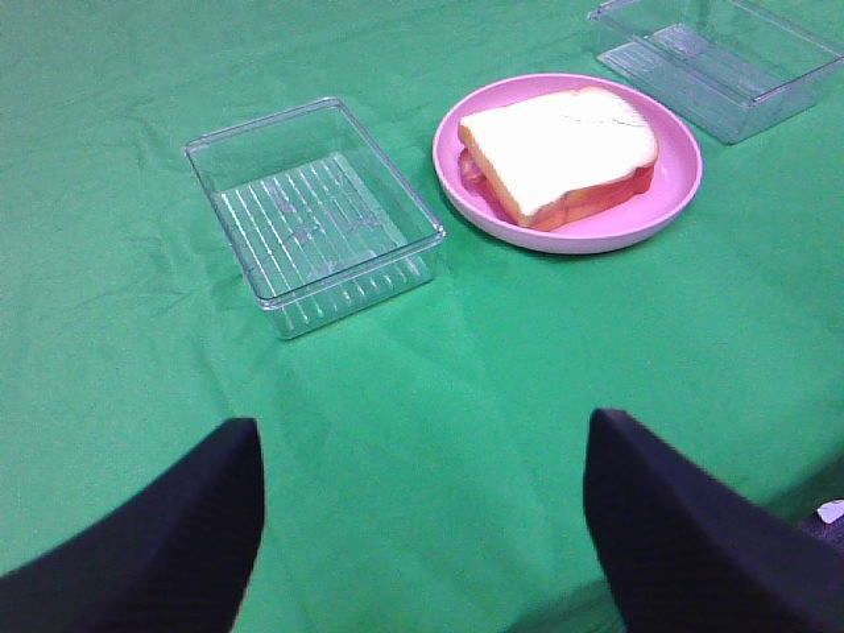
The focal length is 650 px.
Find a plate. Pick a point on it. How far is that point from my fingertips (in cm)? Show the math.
Where the fingertips would meet: at (418, 458), depth ≈ 12.1 cm
Plate: at (649, 211), depth ≈ 50.8 cm
Forward = object depth - fingertip depth = 50.8 - 12.1 = 38.7 cm
Right of the fingertips ≈ 17.9 cm
Down from the fingertips ≈ -9.1 cm
Distance = sqrt(forward^2 + right^2 + down^2) = sqrt(38.7^2 + 17.9^2 + (-9.1)^2) = 43.6 cm
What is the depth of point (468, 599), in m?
0.336
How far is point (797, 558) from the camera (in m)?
0.072
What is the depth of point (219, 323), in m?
0.455
